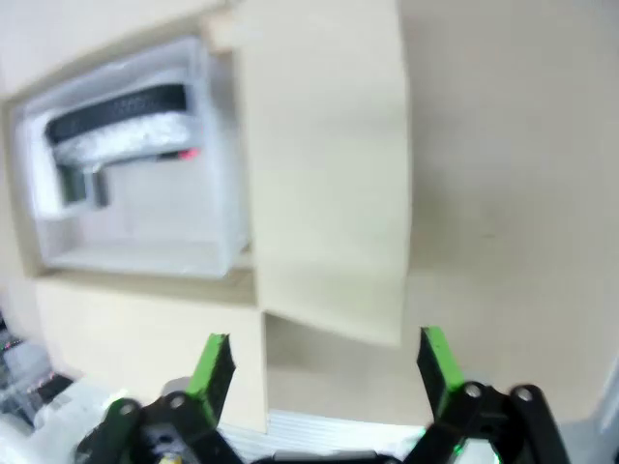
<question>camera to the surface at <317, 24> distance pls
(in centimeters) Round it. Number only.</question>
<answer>18</answer>
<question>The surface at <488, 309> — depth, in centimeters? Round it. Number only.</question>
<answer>33</answer>
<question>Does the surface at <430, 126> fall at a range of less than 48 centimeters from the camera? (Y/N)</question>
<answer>Y</answer>
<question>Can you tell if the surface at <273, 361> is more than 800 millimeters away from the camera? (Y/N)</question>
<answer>N</answer>
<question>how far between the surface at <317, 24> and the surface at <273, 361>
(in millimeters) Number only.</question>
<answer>377</answer>
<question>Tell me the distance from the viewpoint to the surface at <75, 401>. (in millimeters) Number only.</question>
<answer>587</answer>
